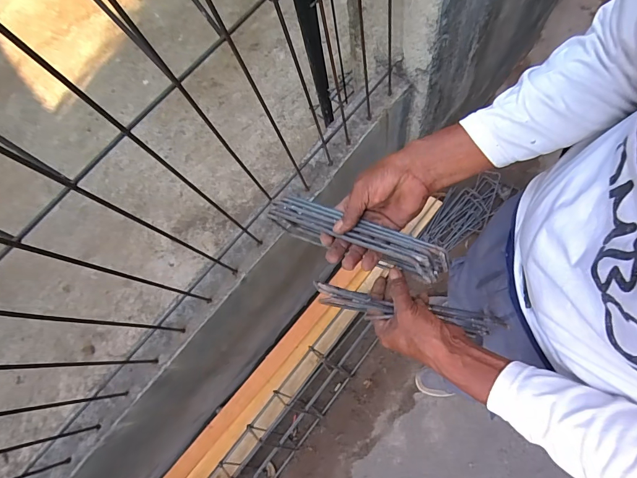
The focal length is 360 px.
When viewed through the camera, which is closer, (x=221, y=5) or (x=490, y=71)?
(x=490, y=71)

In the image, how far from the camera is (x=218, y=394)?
1.22 meters

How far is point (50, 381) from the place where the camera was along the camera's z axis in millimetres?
1506

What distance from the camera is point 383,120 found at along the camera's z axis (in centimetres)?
84.1

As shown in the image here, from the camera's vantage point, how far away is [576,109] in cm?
35.8

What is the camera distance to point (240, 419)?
1.25 m

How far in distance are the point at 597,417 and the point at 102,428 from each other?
0.82 m

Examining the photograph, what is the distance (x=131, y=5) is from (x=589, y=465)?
250.5cm

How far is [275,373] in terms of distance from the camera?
4.176ft

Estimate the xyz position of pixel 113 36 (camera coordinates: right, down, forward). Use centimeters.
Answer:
(-106.2, -105.7, 197.1)

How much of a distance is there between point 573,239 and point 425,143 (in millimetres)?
187

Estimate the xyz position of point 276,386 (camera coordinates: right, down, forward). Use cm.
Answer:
(-14.0, 51.0, 127.3)

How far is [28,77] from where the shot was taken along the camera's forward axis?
195.5 centimetres

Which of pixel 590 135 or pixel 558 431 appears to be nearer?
pixel 558 431

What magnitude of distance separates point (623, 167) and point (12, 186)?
2273 millimetres

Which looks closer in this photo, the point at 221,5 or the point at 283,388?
the point at 283,388

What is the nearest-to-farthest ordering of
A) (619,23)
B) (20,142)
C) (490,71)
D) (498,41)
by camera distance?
1. (619,23)
2. (498,41)
3. (490,71)
4. (20,142)

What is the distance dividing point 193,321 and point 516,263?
62.1 cm

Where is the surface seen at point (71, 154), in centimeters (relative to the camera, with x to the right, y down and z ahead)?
(-117.9, -40.5, 183.7)

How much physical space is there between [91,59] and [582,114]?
2309 mm

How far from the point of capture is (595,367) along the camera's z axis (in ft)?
1.09

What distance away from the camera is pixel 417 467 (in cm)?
120.9

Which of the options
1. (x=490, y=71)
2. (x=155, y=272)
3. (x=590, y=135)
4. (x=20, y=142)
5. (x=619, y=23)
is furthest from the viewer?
(x=20, y=142)
